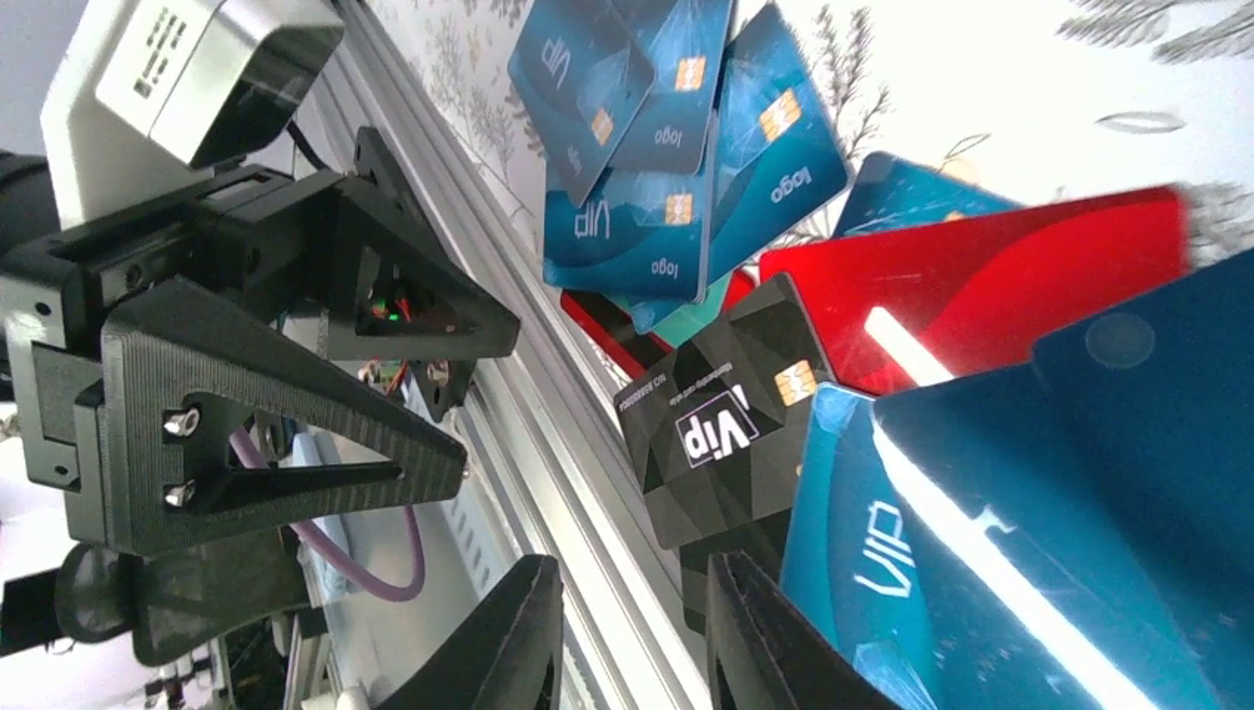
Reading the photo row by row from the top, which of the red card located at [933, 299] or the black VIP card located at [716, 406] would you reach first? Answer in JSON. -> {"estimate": "the red card"}
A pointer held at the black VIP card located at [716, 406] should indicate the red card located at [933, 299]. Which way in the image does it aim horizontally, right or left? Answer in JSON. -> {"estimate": "right"}
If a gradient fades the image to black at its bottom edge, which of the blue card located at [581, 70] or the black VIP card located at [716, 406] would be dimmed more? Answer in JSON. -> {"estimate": "the black VIP card"}
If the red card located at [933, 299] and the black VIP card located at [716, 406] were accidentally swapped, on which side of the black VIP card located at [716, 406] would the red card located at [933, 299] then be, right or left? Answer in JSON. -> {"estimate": "left"}
